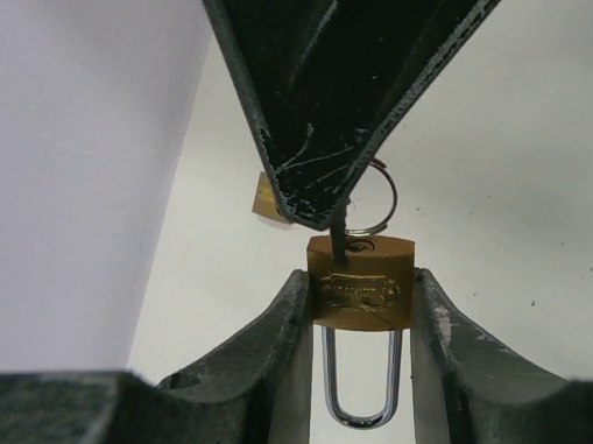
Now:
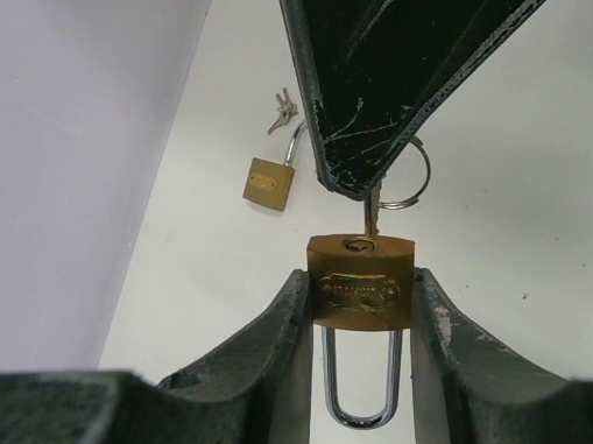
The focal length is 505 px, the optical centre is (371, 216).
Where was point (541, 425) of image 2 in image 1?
on the gripper
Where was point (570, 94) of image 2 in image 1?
[570, 95]
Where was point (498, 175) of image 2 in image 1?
[501, 180]
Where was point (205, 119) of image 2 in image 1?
[214, 135]
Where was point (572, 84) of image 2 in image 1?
[572, 84]
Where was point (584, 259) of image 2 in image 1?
[591, 263]
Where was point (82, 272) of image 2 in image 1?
[102, 290]
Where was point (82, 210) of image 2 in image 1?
[99, 230]
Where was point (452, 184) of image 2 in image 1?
[456, 191]
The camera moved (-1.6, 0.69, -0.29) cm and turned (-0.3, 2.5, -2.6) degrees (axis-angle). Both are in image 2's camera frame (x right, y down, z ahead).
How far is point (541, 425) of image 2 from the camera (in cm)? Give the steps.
Match in image 1: it moves with the camera, so can't triangulate
Depth ≈ 4.1 cm
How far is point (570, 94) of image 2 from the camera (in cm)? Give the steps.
Match in image 1: (570, 95)
Lens distortion: small
Corrected for the turn = (570, 95) rotated by (0.3, -2.5, 2.6) degrees = (550, 103)
Parallax in x = 550 - 570 = -20 px
Pixels from centre = 550 - 371 = 179 px
Depth = (focal length · move right - pixels from centre · move ahead) / parallax = (505 · (-1.6) - 179 · (-0.29)) / (-20) = (-808 - (-51.91)) / (-20) = -756.09 / (-20) = 37.8 cm
